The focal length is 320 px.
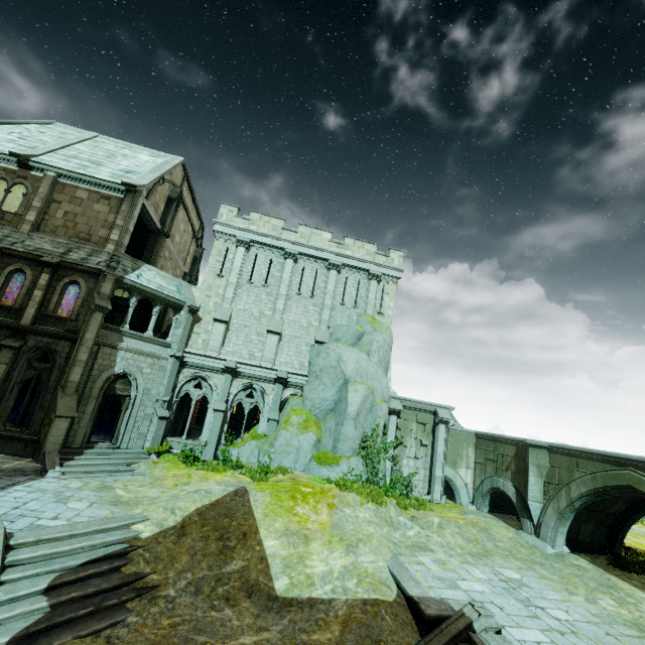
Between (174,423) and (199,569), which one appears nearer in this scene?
(199,569)

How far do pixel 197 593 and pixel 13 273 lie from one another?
1695 cm

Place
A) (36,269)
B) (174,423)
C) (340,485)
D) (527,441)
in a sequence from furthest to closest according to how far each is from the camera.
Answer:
(174,423), (527,441), (36,269), (340,485)

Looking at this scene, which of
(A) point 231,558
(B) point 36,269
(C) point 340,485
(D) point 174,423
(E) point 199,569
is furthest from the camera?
(D) point 174,423

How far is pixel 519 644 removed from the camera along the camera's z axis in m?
7.83

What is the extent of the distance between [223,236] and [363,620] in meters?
21.1

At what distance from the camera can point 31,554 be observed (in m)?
7.97

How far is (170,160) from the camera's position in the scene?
2328 cm

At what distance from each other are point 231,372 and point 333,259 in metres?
10.6

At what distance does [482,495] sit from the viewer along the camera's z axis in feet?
67.2

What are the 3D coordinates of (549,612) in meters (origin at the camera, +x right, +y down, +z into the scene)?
(6.81, 8.68, 9.66)

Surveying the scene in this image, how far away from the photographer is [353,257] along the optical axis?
2366 cm

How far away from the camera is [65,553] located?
8484 mm

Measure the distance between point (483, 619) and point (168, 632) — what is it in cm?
767

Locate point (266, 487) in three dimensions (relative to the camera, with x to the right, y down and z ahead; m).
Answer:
(-2.45, 7.22, 14.13)

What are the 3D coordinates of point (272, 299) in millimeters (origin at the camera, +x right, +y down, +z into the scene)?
(-3408, -1549, 22031)

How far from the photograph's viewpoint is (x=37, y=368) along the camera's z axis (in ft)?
49.5

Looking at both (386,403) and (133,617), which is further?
(386,403)

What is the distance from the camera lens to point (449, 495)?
73.6 ft

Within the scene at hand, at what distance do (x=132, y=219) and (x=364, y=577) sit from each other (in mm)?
20574

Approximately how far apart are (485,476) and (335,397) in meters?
11.2

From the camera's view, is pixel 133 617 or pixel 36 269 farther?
pixel 36 269

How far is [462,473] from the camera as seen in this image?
855 inches
